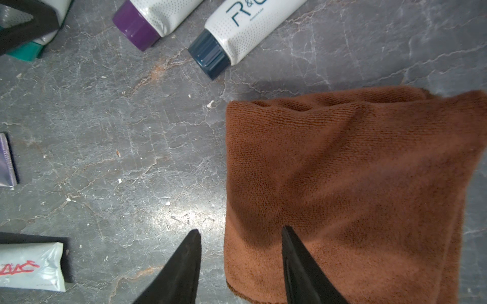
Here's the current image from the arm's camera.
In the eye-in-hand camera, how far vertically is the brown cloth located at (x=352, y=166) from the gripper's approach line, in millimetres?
Up 28 mm
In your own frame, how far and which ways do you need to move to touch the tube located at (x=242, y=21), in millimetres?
Right 1 mm, up 107 mm, forward 70 mm
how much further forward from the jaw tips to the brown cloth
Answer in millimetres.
Around 33 mm
